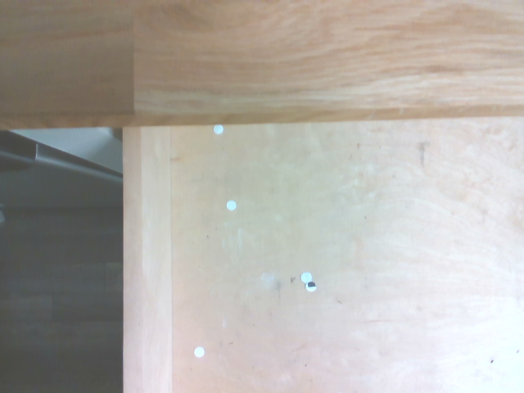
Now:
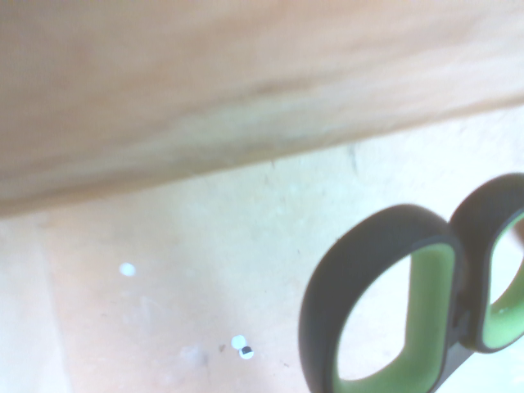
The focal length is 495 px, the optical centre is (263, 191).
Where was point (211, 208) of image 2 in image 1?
[304, 171]
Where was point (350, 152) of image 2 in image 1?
[421, 148]
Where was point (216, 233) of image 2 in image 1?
[304, 191]
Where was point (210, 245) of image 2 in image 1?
[297, 199]
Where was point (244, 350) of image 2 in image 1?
[309, 284]
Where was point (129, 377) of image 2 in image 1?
[218, 287]
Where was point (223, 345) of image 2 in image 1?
[294, 278]
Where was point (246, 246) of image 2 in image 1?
[325, 205]
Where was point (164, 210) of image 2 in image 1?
[267, 165]
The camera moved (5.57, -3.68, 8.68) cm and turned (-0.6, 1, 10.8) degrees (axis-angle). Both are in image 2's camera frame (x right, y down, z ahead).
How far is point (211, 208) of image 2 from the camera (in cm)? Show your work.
Match in image 1: (304, 171)
Lens distortion: small
With the camera's turn undone = (304, 171) rotated by (0.6, -1, -10.8) degrees = (290, 159)
Shift in x = 290 − 211 = 79 px
Pixels from centre = 290 − 263 = 27 px
Depth = (focal length × move right − pixels from centre × move ahead) ÷ shift = (495 × 5.57 − 27 × 8.68) ÷ 79 = (2757.15 − 234.36) ÷ 79 = 2522.79 ÷ 79 = 31.9 cm
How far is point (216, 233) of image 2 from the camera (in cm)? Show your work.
Match in image 1: (304, 191)
Lens distortion: small
With the camera's turn undone = (304, 191) rotated by (0.6, -1, -10.8) degrees = (294, 179)
Shift in x = 294 − 216 = 78 px
Pixels from centre = 294 − 263 = 31 px
Depth = (focal length × move right − pixels from centre × move ahead) ÷ shift = (495 × 5.57 − 31 × 8.68) ÷ 78 = (2757.15 − 269.08) ÷ 78 = 2488.07 ÷ 78 = 31.9 cm
